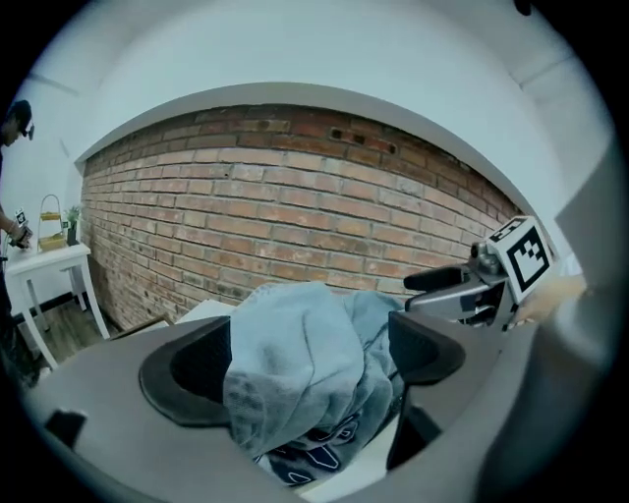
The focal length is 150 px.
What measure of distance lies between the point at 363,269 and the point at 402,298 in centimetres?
20.2

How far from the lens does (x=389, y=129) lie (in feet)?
1.289

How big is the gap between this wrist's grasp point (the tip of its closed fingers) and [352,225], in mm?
379

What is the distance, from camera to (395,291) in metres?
0.480

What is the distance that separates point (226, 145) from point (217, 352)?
583mm

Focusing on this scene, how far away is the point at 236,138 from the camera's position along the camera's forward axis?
1.314 ft

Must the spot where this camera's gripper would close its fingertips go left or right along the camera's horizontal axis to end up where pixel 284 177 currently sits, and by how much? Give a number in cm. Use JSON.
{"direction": "left", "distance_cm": 9.5}

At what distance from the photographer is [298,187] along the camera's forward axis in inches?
17.06

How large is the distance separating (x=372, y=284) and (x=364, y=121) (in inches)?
21.92

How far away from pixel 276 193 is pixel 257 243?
0.552ft

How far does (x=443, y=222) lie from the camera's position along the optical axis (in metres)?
0.445

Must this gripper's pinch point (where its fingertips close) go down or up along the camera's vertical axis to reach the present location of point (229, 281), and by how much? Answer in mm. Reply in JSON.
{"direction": "down", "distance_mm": 61}

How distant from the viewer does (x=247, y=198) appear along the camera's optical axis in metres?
0.438

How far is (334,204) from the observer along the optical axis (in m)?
0.438

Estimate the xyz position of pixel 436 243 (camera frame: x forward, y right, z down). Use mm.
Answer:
(456, 459, -22)

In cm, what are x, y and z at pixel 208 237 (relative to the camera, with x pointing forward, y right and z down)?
(45.3, -36.1, -4.1)

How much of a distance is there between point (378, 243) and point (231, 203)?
49.6 cm

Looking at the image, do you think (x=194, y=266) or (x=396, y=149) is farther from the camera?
(x=194, y=266)

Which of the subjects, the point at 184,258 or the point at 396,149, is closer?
the point at 396,149

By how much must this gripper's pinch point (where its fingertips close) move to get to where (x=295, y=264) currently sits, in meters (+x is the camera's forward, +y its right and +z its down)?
(0.357, -0.064, -0.003)

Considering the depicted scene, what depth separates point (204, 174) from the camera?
420 mm

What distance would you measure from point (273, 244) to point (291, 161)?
265mm

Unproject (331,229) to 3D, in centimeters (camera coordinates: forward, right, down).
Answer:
(45.0, 5.8, -6.1)

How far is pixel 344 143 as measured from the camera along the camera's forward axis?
1.336 ft
